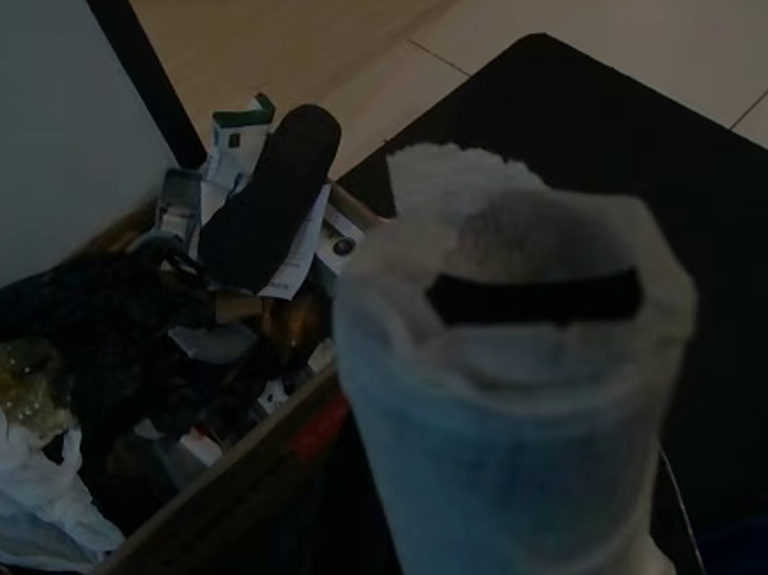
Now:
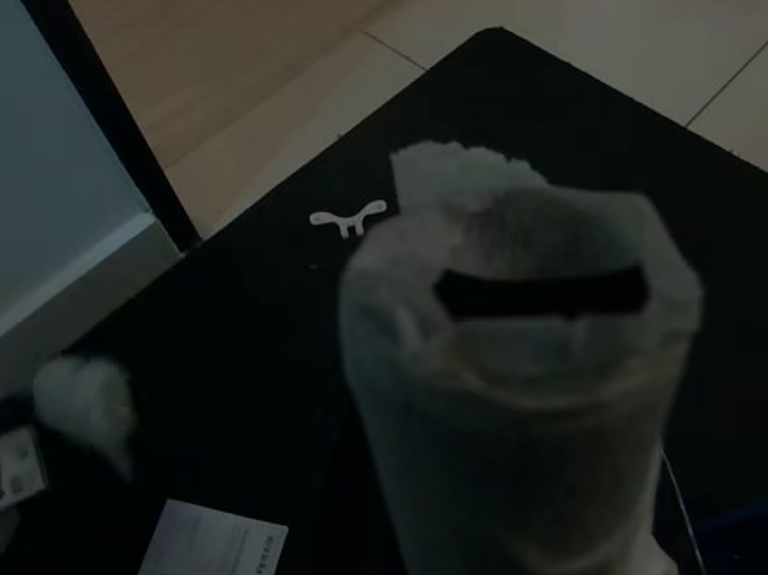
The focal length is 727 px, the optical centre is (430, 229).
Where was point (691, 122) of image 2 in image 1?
[735, 125]
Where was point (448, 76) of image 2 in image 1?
[492, 82]
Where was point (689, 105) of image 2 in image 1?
[734, 108]
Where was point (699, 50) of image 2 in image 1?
[744, 53]
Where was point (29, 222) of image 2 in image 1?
[93, 222]
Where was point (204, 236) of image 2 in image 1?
hidden
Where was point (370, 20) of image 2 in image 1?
[415, 28]
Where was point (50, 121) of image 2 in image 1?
[115, 125]
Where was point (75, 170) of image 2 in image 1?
[136, 173]
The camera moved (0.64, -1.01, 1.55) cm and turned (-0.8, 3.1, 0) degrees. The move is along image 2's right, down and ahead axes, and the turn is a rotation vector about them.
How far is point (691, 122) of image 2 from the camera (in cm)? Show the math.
Same point in image 1: (735, 125)
Lens distortion: small
Corrected for the turn = (735, 125) rotated by (0.8, -3.1, 0) degrees = (690, 117)
Parallax in y = 117 - 122 = -5 px, too small to triangulate
Depth ~ 98.9 cm
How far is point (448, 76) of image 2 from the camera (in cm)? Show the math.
Same point in image 1: (492, 82)
Lens distortion: small
Corrected for the turn = (492, 82) rotated by (0.8, -3.1, 0) degrees = (453, 72)
Parallax in x = 453 - 448 = 5 px, too small to triangulate
Depth ~ 104.3 cm
